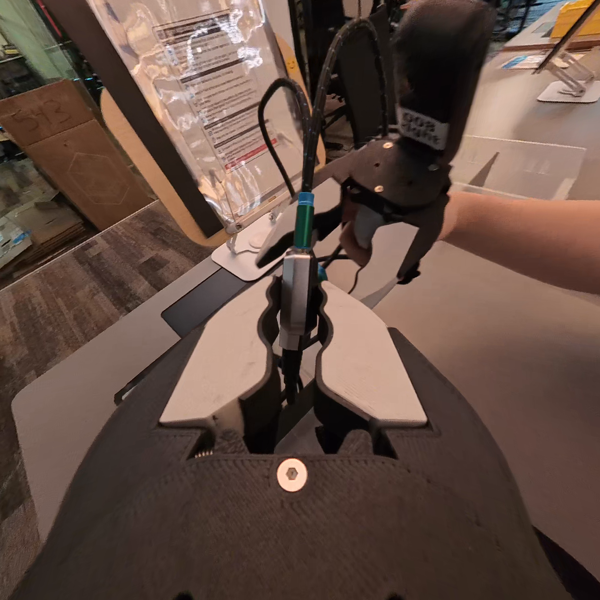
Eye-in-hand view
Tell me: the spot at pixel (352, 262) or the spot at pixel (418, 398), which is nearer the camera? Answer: It's the spot at pixel (418, 398).
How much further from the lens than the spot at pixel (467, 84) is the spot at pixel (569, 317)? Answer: Around 249 millimetres, I think.
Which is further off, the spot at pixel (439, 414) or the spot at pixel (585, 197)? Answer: My answer is the spot at pixel (585, 197).
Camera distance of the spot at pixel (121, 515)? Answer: The camera is 45 millimetres from the spot at pixel (121, 515).
